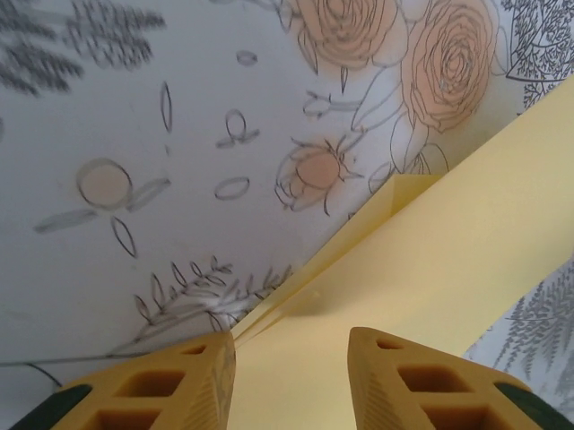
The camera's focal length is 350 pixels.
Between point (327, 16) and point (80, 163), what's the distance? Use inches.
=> Best guess: 2.4 inches.
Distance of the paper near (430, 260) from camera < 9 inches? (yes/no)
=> yes
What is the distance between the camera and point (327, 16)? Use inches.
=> 3.1 inches, roughly.
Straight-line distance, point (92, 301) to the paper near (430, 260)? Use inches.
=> Roughly 4.1 inches.
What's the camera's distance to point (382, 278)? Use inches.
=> About 4.5 inches from the camera.
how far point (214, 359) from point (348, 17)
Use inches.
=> About 3.2 inches apart.
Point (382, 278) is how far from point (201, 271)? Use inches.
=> Straight line: 2.3 inches.
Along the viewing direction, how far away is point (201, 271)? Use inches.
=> 3.3 inches.
